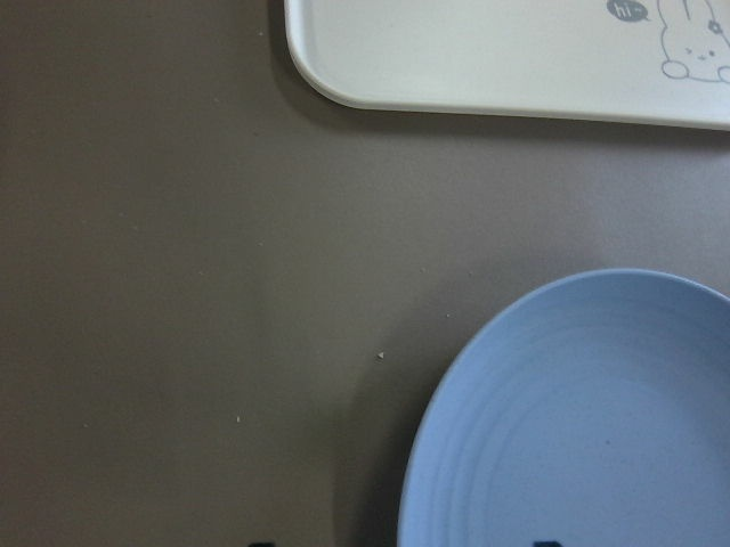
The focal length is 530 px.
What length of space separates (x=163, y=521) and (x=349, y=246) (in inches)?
5.13

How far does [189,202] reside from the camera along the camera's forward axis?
0.225 metres

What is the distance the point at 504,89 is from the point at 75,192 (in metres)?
0.209

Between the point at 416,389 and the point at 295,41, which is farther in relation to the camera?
the point at 295,41

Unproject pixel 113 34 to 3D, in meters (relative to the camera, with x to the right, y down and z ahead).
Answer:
(-0.112, -0.107, 0.235)

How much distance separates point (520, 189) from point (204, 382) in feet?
0.572

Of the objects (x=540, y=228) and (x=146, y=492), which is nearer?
(x=146, y=492)

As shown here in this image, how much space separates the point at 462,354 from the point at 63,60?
0.684 feet

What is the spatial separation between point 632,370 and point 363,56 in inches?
7.83

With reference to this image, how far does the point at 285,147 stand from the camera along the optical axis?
0.241 metres

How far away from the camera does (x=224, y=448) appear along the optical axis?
0.205m

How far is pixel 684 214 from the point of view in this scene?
287mm

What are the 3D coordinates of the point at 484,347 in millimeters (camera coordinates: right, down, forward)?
(47, 28, 212)

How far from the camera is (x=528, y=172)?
0.269 m

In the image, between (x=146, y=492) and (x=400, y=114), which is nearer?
(x=146, y=492)

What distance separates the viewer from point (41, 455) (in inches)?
7.47

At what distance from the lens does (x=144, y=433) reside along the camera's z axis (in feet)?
0.654

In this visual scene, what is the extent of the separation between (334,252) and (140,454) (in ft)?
0.363

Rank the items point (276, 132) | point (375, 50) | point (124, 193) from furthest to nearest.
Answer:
point (375, 50) > point (276, 132) > point (124, 193)

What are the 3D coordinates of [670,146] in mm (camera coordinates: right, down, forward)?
(170, -73, 296)

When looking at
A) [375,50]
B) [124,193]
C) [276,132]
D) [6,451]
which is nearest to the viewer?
[6,451]

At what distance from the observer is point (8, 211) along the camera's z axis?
0.207 metres

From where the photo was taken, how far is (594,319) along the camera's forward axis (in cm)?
24.0
